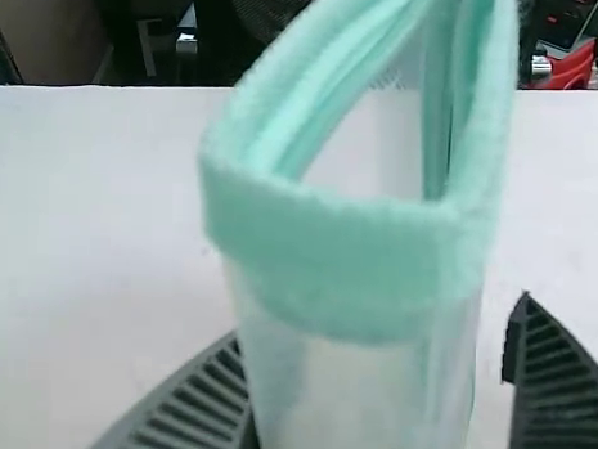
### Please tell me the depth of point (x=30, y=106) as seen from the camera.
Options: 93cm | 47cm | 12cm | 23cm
47cm

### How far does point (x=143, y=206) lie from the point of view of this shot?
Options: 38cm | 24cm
38cm

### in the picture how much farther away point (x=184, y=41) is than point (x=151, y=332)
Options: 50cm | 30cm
50cm

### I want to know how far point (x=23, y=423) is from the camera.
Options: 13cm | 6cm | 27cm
27cm

